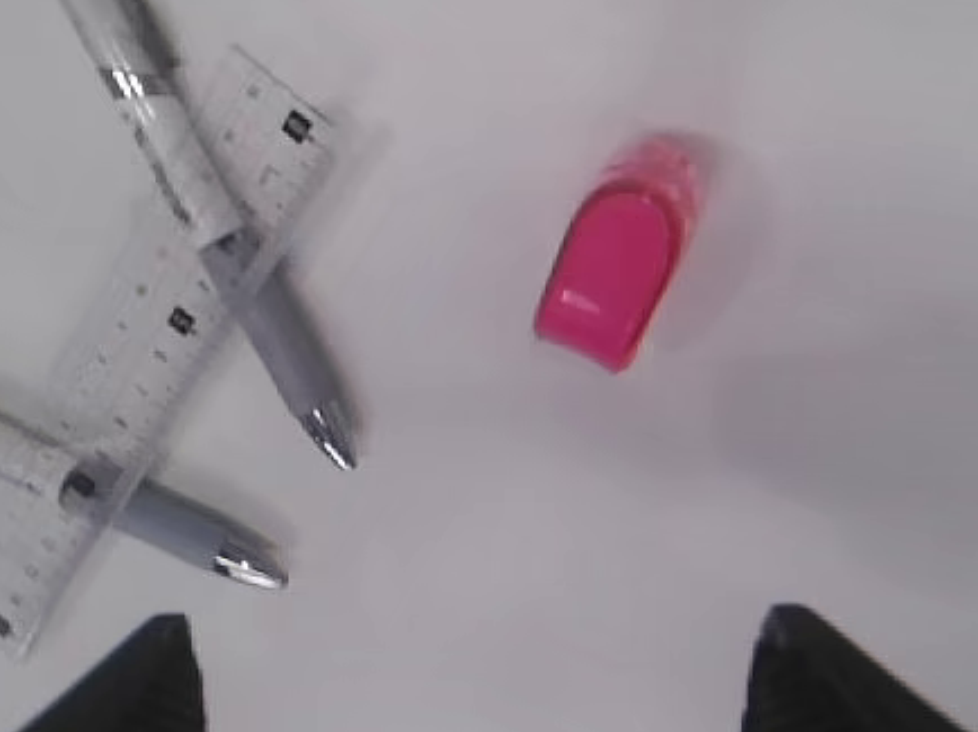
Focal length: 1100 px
For the sharpener, the width is 0.8 inches.
The sharpener appears at a camera distance of 7.2 inches.
